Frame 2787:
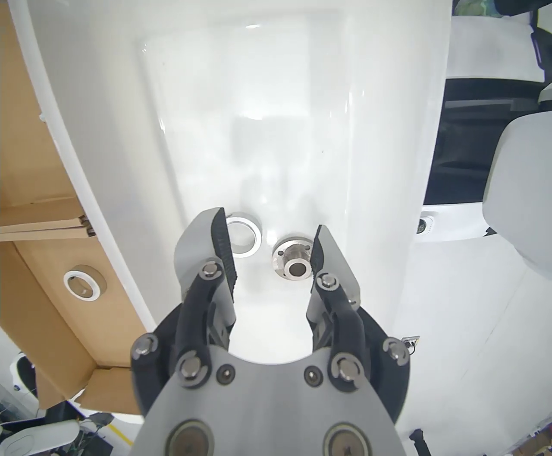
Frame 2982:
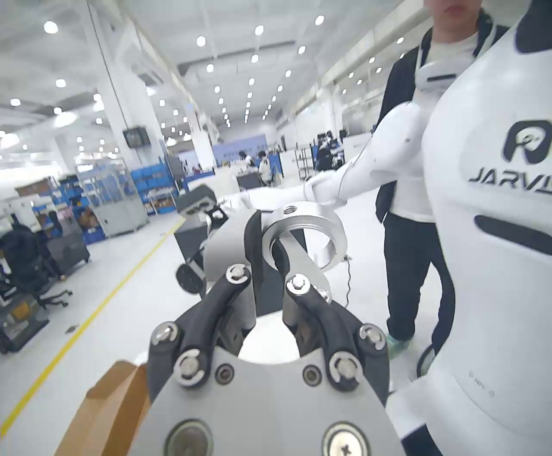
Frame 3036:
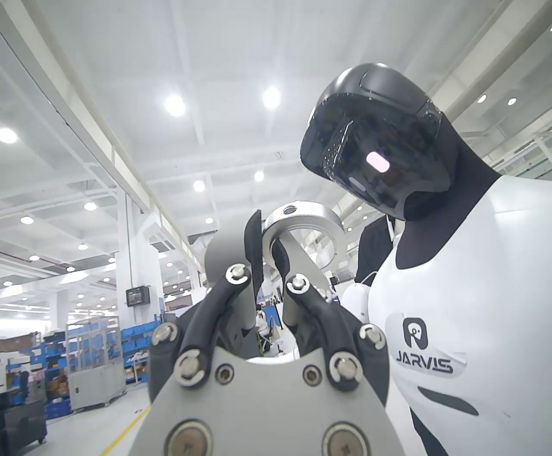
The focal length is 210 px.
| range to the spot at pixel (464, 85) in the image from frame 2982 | 19.0 cm. |
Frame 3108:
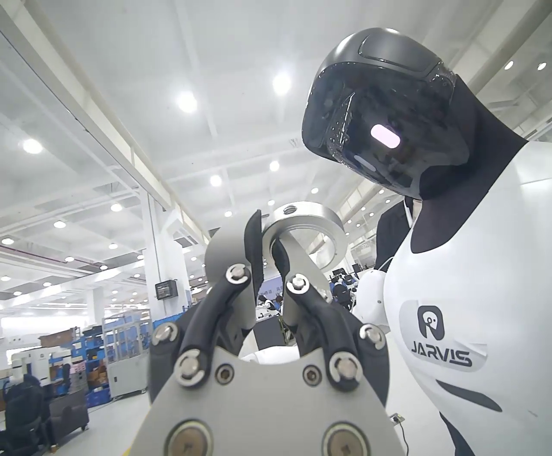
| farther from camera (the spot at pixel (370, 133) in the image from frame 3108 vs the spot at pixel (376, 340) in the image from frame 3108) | The spot at pixel (370, 133) in the image from frame 3108. |
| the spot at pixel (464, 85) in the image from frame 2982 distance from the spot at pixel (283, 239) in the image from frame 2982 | 25.4 cm. |
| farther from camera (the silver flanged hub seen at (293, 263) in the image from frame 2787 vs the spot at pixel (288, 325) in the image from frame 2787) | The spot at pixel (288, 325) in the image from frame 2787. |
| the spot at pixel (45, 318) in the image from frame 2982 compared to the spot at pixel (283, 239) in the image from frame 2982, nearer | The spot at pixel (283, 239) in the image from frame 2982. |
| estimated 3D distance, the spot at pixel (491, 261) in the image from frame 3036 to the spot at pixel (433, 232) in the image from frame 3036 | 8.6 cm. |
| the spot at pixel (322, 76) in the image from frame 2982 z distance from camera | 706.9 cm. |
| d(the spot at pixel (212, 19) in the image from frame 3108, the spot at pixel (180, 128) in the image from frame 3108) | 209.6 cm. |
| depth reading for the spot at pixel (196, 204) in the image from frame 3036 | 672.4 cm. |
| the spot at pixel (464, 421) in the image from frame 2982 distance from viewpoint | 26.0 cm. |
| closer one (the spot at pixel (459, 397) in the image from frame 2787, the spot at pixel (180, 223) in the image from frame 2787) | The spot at pixel (180, 223) in the image from frame 2787. |
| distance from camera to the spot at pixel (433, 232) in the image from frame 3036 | 25.9 cm. |
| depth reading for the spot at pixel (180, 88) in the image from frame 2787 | 17.0 cm. |
